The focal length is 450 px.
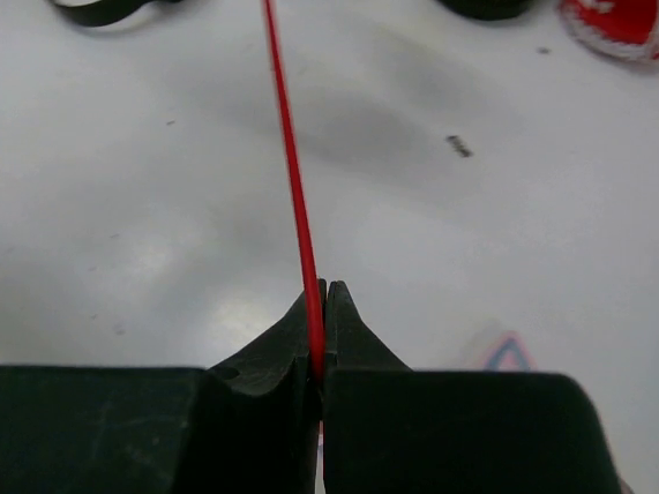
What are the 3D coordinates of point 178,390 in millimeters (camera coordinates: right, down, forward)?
(-11, 10, 33)

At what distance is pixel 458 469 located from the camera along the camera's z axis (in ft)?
0.096

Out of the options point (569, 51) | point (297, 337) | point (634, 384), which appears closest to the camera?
point (297, 337)

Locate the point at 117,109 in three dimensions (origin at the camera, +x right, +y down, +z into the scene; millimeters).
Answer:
(-201, -131, 429)

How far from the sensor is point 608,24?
45.0 cm

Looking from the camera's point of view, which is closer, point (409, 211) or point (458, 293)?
point (458, 293)

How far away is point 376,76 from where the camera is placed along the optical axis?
0.455 meters

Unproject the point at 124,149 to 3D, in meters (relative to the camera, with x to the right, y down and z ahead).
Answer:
(-0.186, -0.089, 0.413)

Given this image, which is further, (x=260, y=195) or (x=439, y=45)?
(x=439, y=45)

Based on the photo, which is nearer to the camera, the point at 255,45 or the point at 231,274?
the point at 231,274

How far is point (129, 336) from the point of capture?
1.159 ft

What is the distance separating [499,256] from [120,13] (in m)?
0.429

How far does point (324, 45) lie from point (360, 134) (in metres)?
0.116

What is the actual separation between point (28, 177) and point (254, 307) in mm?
234

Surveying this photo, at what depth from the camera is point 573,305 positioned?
0.373 m

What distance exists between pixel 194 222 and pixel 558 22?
0.453 meters

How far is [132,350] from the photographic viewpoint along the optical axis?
34.9 centimetres

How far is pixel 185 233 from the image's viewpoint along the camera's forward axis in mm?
385

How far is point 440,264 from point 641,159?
240 mm

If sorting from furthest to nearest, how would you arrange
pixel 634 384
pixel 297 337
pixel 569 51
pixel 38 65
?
pixel 569 51 → pixel 38 65 → pixel 634 384 → pixel 297 337

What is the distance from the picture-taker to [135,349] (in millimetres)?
350

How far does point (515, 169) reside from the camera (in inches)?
16.54

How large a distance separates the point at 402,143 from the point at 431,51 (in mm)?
124
